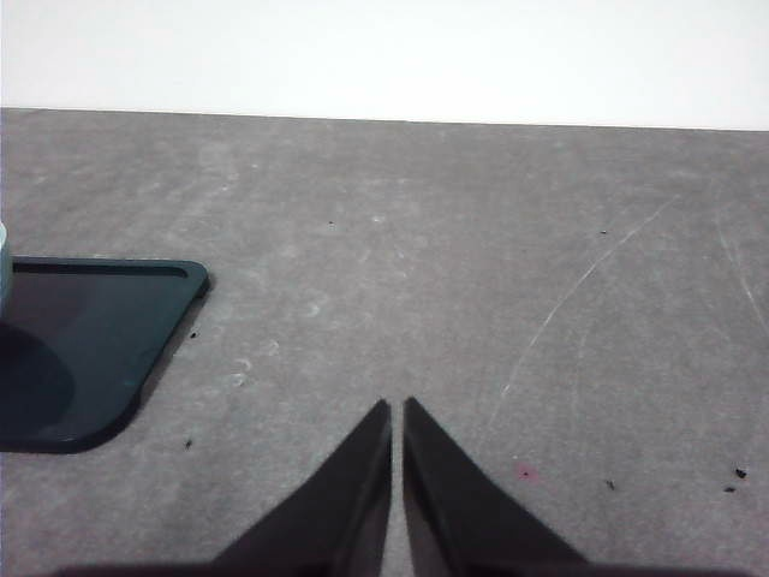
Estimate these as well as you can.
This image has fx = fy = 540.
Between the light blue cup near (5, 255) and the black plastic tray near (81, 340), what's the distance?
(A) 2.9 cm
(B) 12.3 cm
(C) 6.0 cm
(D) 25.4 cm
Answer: C
